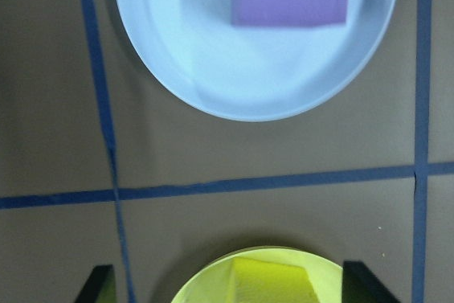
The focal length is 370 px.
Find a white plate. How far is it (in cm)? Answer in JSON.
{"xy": [180, 40], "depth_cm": 28.3}
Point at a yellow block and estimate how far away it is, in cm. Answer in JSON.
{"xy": [270, 296], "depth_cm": 28.3}
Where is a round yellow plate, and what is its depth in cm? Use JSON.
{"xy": [188, 296], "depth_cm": 32.8}
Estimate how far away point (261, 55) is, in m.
0.286
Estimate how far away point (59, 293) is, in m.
0.333
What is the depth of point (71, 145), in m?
0.302
